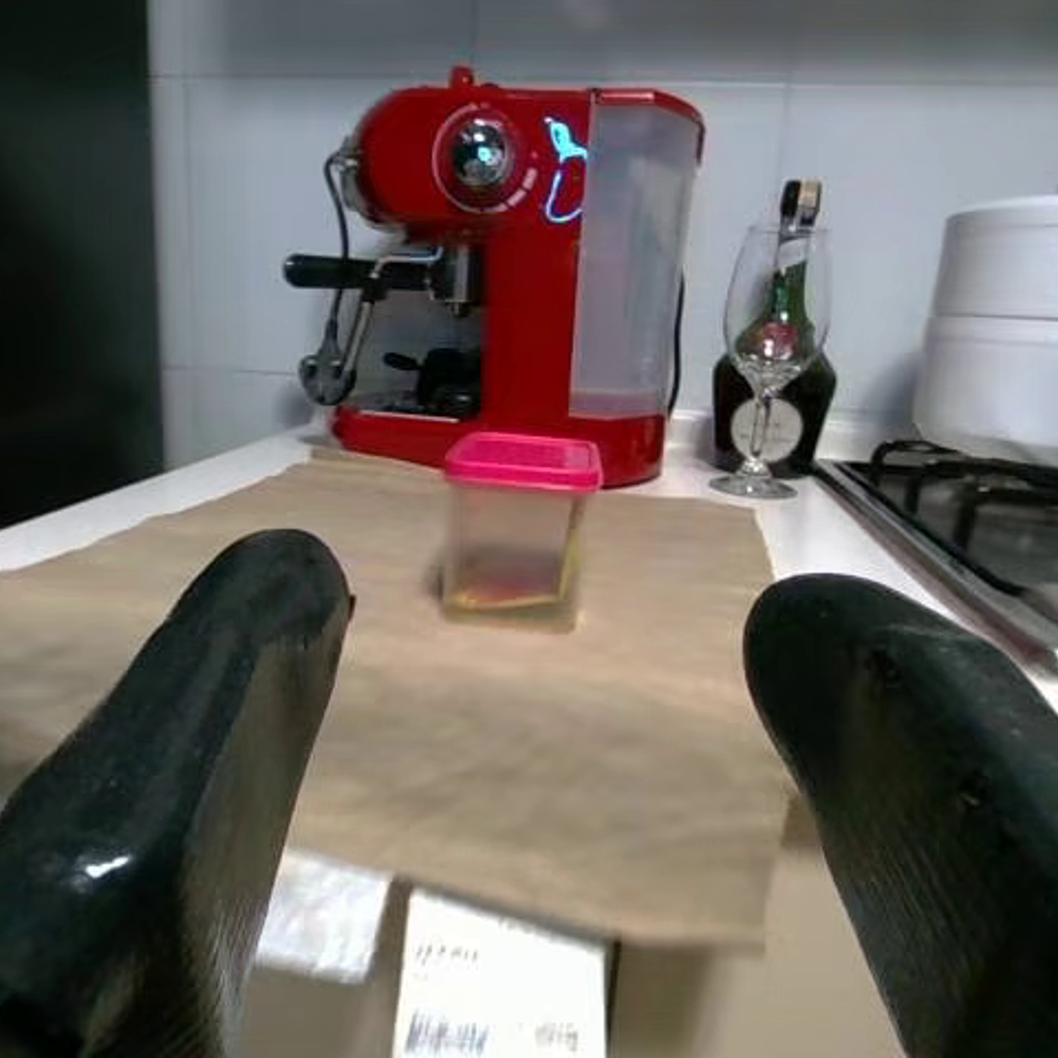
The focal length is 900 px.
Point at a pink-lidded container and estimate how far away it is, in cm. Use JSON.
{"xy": [519, 523], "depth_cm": 36.2}
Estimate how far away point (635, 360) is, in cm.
66.5
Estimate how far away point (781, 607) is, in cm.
9.7
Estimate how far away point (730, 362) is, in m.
0.75
